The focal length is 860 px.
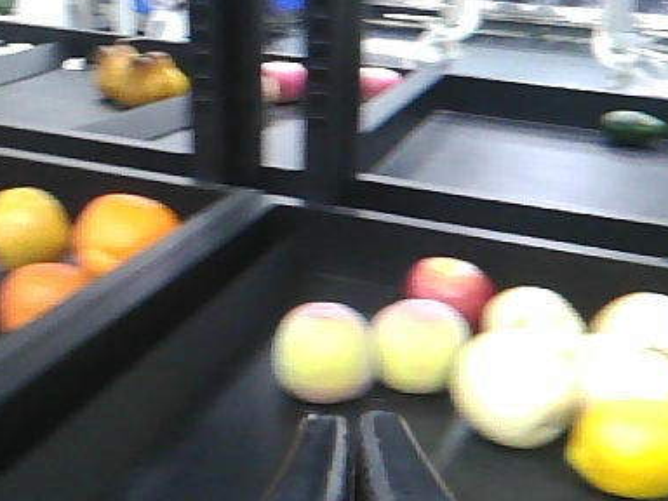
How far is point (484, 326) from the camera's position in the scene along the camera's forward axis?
2.485 ft

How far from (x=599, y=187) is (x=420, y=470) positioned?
1.191m

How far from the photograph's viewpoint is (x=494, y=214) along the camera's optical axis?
3.059ft

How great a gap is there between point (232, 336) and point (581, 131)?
1.011 m

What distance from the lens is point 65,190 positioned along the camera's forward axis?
99.1 cm

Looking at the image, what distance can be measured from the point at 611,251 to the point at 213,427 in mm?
421

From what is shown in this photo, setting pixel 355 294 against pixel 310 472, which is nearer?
pixel 310 472

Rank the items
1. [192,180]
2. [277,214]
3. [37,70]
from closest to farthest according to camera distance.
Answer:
[277,214], [192,180], [37,70]

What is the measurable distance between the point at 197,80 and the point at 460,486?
533 mm

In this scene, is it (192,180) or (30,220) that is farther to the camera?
(192,180)

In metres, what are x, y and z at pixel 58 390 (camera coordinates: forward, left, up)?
(0.568, 0.181, -0.092)

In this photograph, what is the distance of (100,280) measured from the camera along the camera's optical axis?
68.8 cm

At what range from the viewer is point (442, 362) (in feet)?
2.183

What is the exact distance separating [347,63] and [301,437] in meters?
0.796

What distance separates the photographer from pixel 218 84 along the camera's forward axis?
91.7cm

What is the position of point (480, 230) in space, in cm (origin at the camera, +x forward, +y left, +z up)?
(85.0, -14.5, 2.0)

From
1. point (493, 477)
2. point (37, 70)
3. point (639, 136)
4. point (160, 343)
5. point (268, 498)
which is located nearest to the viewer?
point (268, 498)

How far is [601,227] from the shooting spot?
35.44 inches

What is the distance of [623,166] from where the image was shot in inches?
52.98

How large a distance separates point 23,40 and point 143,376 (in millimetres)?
1447

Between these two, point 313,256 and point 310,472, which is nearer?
point 310,472

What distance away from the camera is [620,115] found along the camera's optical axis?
146.7cm

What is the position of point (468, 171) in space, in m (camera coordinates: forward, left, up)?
(1.269, -0.198, 0.117)
